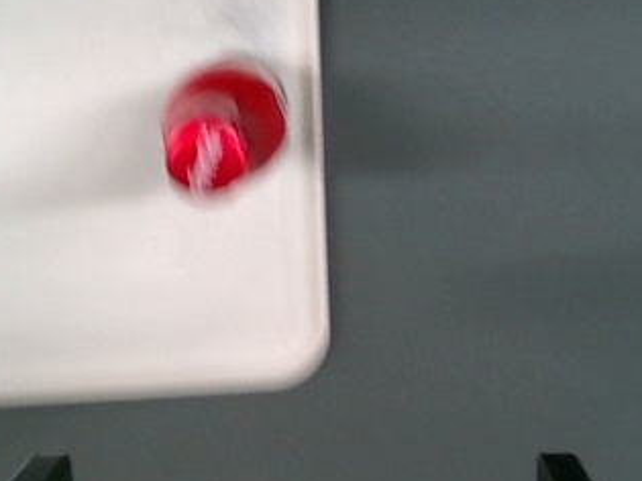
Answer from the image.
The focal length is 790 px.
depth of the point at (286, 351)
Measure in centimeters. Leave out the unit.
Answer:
46.0
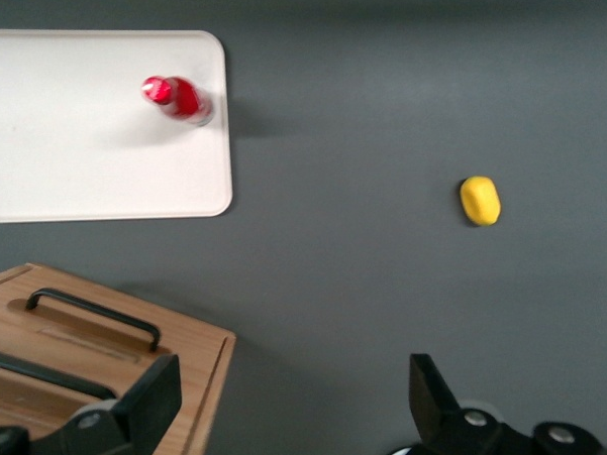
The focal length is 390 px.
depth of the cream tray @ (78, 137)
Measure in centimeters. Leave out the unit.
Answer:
57.5
